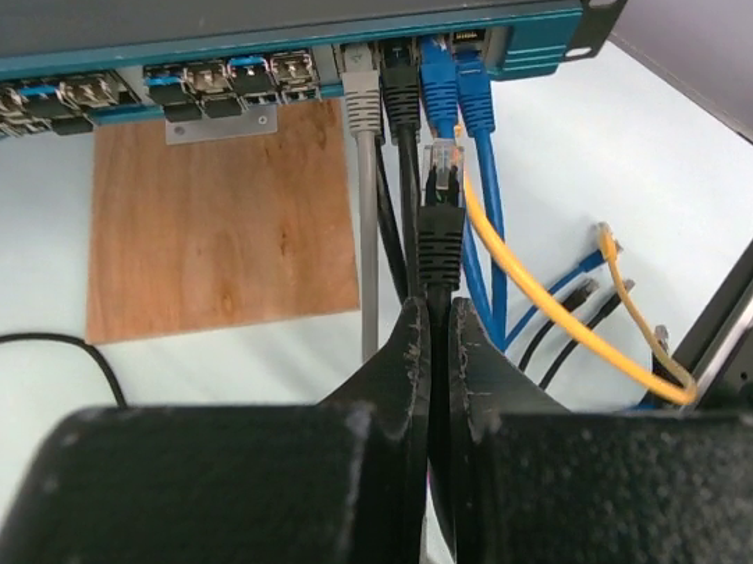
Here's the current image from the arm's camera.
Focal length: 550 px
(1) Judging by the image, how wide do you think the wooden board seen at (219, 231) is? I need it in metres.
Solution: 0.218 metres
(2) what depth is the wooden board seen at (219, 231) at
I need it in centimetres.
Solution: 47.0 centimetres
